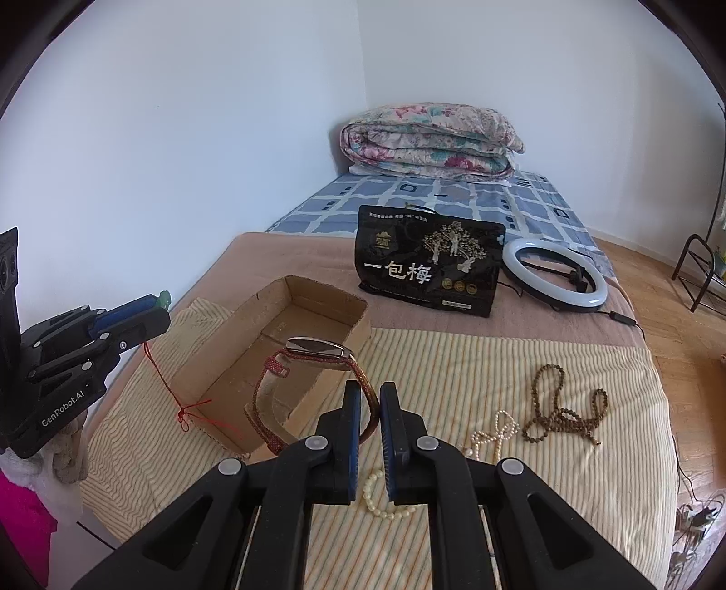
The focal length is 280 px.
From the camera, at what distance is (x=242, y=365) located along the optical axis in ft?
1.262

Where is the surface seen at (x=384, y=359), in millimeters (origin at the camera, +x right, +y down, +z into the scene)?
(27, 60, 381)

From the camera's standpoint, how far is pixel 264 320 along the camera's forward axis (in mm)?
431

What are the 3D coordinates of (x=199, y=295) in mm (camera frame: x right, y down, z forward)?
(-358, -44, 529)

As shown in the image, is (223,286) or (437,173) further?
(437,173)

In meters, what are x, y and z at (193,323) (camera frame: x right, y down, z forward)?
(-0.328, 0.016, 0.460)

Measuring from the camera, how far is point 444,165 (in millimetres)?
981

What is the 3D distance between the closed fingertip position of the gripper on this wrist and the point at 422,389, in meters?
0.232

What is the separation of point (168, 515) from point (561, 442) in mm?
375

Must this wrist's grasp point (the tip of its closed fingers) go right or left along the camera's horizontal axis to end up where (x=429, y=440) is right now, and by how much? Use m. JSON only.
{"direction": "right", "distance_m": 0.019}

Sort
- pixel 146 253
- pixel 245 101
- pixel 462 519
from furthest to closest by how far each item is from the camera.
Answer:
pixel 245 101 → pixel 146 253 → pixel 462 519

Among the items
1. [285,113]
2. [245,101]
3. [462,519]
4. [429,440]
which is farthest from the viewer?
[285,113]

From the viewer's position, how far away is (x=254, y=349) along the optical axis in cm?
40.6

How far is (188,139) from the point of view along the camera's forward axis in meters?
0.439

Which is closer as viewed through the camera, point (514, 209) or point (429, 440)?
point (429, 440)

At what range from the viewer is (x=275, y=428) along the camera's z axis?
121 millimetres

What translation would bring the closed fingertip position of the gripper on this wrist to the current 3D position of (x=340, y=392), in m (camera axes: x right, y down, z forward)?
(-0.032, 0.062, 0.218)

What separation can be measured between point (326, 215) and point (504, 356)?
0.657 meters

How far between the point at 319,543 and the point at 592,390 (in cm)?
40.1

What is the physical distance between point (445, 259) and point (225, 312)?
1.303ft

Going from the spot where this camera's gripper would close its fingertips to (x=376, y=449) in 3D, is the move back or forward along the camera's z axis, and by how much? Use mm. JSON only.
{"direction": "forward", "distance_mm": 159}

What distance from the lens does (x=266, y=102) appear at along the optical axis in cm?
61.8

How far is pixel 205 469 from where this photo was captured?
0.892 feet

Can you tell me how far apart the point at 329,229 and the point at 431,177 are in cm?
59.9

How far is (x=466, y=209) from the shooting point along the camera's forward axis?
30.98 inches

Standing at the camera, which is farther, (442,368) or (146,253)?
(146,253)

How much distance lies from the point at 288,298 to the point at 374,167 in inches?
34.01
